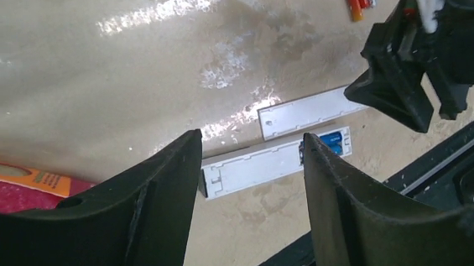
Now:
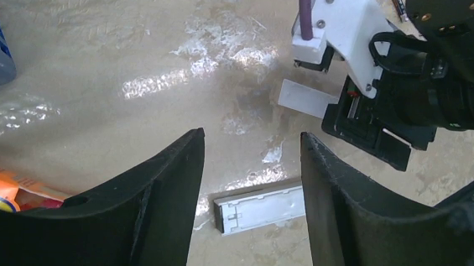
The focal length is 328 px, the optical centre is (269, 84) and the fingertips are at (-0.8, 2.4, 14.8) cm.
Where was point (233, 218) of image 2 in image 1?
[217, 181]
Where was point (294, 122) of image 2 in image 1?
[284, 70]
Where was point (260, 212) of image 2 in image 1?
[247, 173]
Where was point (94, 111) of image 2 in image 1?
[40, 68]
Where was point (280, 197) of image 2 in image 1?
[269, 156]
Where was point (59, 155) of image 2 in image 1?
[4, 124]
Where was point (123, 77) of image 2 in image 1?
[73, 26]
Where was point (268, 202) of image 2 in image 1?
[256, 162]
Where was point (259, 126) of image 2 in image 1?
[243, 77]
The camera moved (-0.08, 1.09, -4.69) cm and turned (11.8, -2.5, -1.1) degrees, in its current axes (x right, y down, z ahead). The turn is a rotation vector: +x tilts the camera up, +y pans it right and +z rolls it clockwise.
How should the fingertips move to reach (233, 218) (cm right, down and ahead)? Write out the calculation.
Match in image 1: (217, 181)
Lens distortion: small
With the camera's turn undone = (217, 181) rotated by (-11.8, 2.5, 1.1) degrees = (225, 258)
Parallax in y = 258 - 218 = 40 px
Pixels from centre = 258 - 84 = 174 px
Depth = (focal length × move down - pixels from centre × move ahead) / parallax = (328 × 1.09 - 174 × (-4.69)) / 40 = (357.52 - (-816.06)) / 40 = 1173.58 / 40 = 29.3 cm
Right of the camera = (x - centre x) × depth / focal length = (233 - 269) × 29.3 / 328 = -3.2 cm
Down from the camera = (y - centre y) × depth / focal length = (218 - 84) × 29.3 / 328 = 12.0 cm
Offset = (right, down, depth) - fingertips = (-3.2, 12.0, 29.3) - (-0.8, 2.4, 14.8) = (-2.4, 9.6, 14.5) cm
Between the fingers? no
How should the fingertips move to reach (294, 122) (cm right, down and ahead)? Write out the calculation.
Match in image 1: (284, 70)
Lens distortion: small
With the camera's turn undone = (284, 70) rotated by (-11.8, 2.5, 1.1) degrees = (298, 139)
Parallax in y = 139 - 122 = 17 px
Pixels from centre = 139 - 84 = 55 px
Depth = (focal length × move down - pixels from centre × move ahead) / parallax = (328 × 1.09 - 55 × (-4.69)) / 17 = (357.52 - (-257.95)) / 17 = 615.47 / 17 = 36.2 cm
Right of the camera = (x - centre x) × depth / focal length = (294 - 269) × 36.2 / 328 = 2.8 cm
Down from the camera = (y - centre y) × depth / focal length = (122 - 84) × 36.2 / 328 = 4.2 cm
Offset = (right, down, depth) - fingertips = (2.8, 4.2, 36.2) - (-0.8, 2.4, 14.8) = (3.6, 1.8, 21.4) cm
Between the fingers? no
